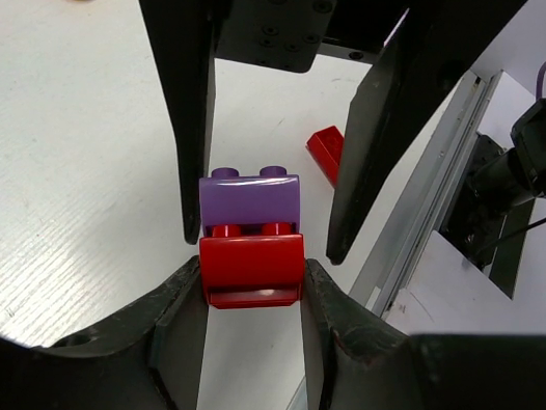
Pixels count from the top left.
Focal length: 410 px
At what distance from the camera does the point at (466, 49) appear? Roughly is fine. Answer: 11 cm.
Checking: how far is the red lego located at (251, 265) from my camera right now? Roughly is fine. Answer: 12 cm.
How far is the purple lego located at (249, 195) from me, looking through this camera? Roughly is fine. Answer: 13 cm.
